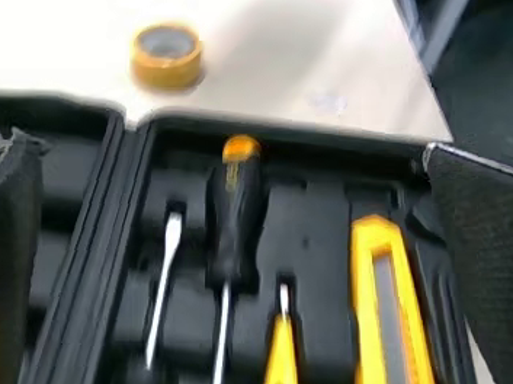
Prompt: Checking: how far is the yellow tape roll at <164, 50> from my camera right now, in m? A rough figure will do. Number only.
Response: 0.39

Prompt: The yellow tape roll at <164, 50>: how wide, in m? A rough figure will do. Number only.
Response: 0.05

